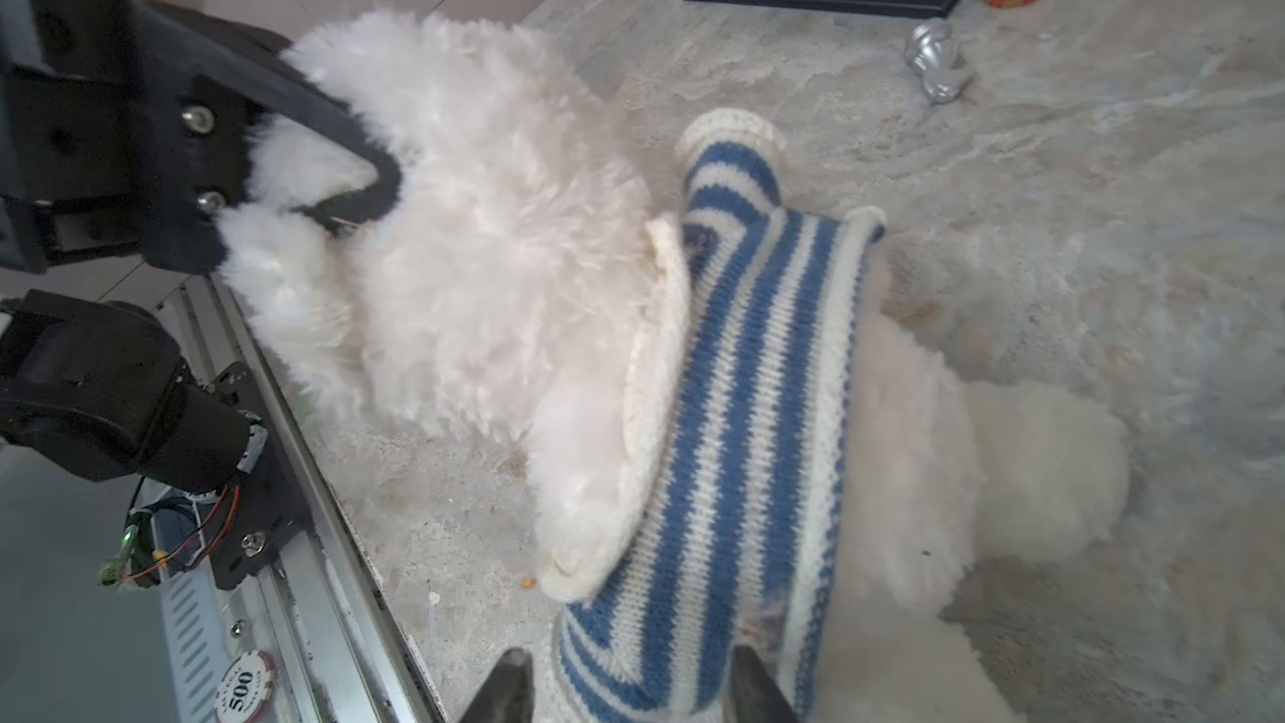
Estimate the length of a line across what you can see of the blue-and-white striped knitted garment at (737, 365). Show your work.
Real size ≈ 14.9 cm
Endpoints: (674, 712), (773, 173)
Size in the image = √((773 - 674)² + (712 - 173)²) = 548 px
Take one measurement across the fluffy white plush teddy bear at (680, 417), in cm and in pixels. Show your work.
Real size ≈ 13.9 cm
Endpoints: (540, 577), (865, 209)
Size in the image = √((865 - 540)² + (577 - 209)²) = 491 px
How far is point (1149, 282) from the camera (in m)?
0.253
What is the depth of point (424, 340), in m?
0.139
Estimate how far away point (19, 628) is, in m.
0.416
